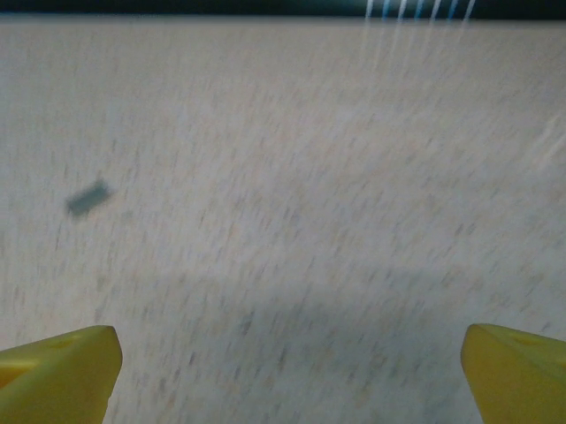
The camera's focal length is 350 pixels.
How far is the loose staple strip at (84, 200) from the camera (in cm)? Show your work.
Actual size ≈ 2.8 cm
Edges: (69, 212), (107, 185)
Size in the image = √((107 − 69)² + (212 − 185)²) = 47 px
Depth = focal length × actual size ÷ size in the image = 350 × 2.8 ÷ 47 = 20.9 cm
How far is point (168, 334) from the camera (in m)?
0.163
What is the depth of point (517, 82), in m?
0.292
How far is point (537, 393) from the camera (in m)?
0.067
